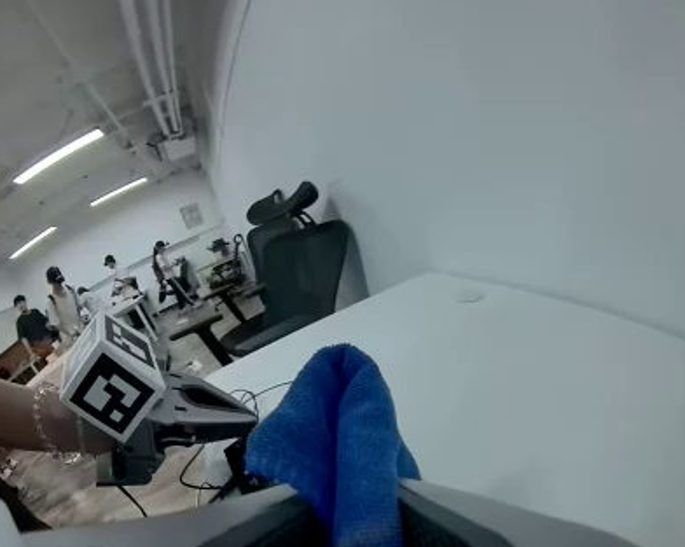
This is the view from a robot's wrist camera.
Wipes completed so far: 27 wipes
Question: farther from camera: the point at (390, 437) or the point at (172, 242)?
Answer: The point at (172, 242) lies farther out.

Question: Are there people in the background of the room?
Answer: Yes, there are several.

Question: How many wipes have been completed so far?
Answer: 27 wipes

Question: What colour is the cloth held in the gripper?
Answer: The cloth is blue.

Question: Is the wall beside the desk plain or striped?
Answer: Plain

